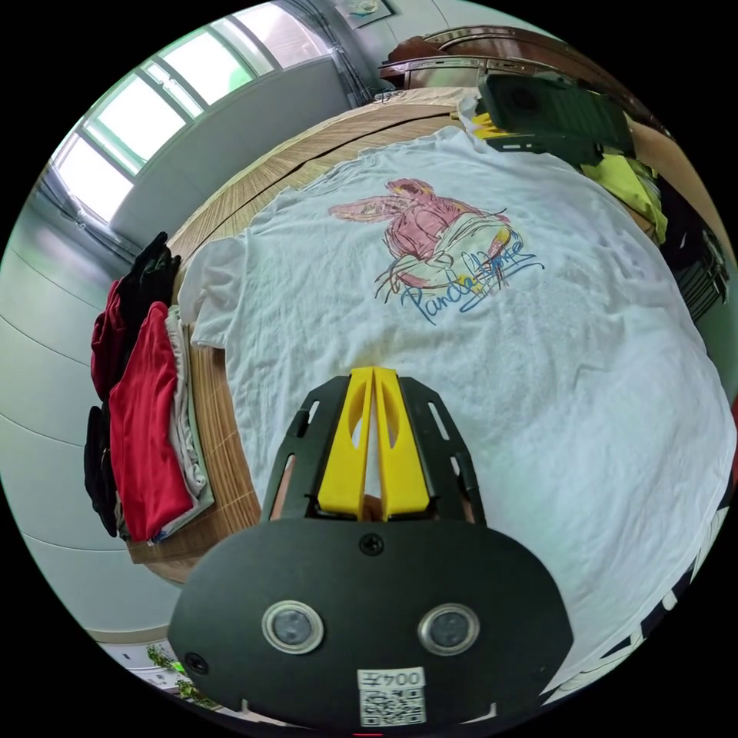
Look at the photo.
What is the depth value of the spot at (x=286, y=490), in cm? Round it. Estimated at 6 cm.
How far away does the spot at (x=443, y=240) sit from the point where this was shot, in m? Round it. It's about 0.24 m away.
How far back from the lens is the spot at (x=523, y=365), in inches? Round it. I'd estimate 7 in.
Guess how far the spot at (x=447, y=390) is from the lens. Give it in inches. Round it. Maybe 7 in.
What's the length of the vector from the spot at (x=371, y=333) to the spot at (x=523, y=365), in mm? It comes to 156 mm.
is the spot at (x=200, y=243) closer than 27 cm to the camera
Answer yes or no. No
